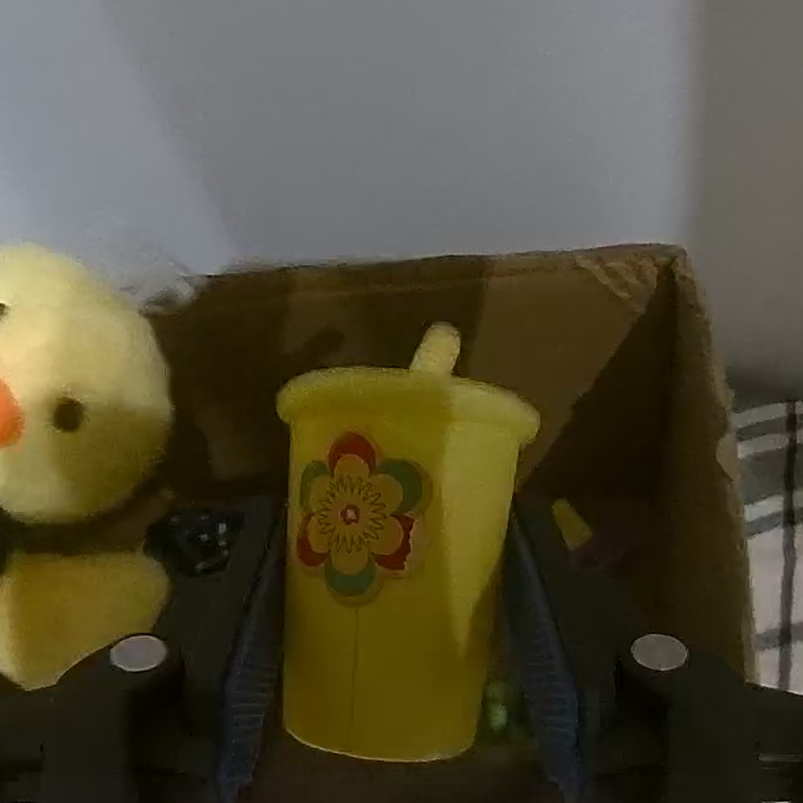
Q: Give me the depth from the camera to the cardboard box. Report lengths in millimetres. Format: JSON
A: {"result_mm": 167}
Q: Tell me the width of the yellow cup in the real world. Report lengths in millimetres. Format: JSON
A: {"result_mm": 29}
